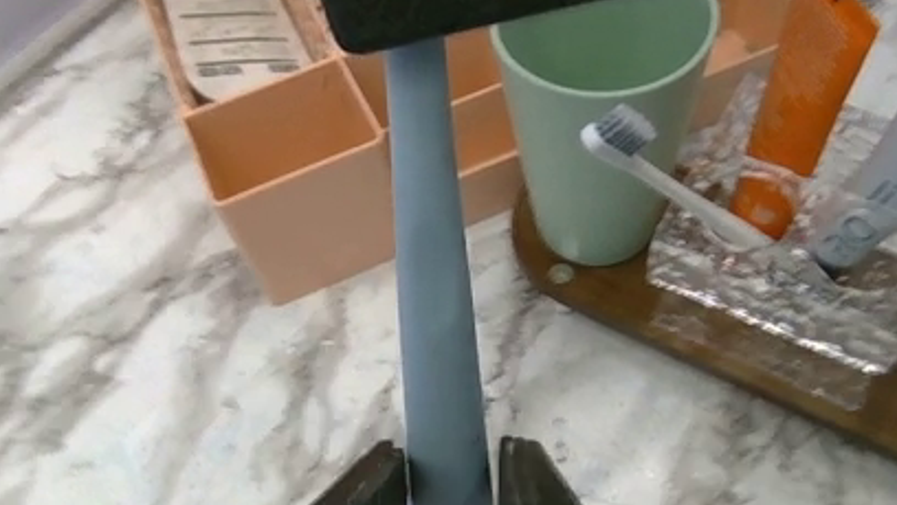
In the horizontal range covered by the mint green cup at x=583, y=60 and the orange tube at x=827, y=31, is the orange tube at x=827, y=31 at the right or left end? Right.
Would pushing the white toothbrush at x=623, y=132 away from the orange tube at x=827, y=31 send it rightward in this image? No.
